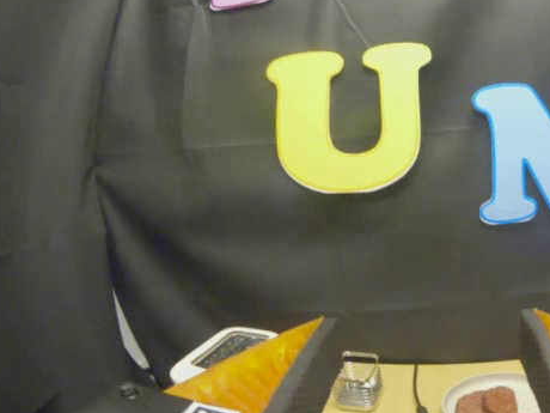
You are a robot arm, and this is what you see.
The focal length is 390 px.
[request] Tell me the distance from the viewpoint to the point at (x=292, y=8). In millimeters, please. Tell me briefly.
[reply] In this image, the depth of the point at (x=292, y=8) is roughly 806 millimeters.
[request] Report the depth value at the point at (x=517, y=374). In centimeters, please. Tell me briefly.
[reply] In camera coordinates, the point at (x=517, y=374) has a depth of 58.4 centimeters.
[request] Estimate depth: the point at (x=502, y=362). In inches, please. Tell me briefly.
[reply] From the viewpoint of this photo, the point at (x=502, y=362) is 26.9 inches away.
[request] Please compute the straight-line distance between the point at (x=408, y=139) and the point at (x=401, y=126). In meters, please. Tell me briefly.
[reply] As the crow flies, the point at (x=408, y=139) to the point at (x=401, y=126) is 0.034 meters.
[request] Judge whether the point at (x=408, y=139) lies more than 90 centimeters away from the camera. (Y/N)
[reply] N
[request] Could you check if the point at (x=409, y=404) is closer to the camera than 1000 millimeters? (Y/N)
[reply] Y
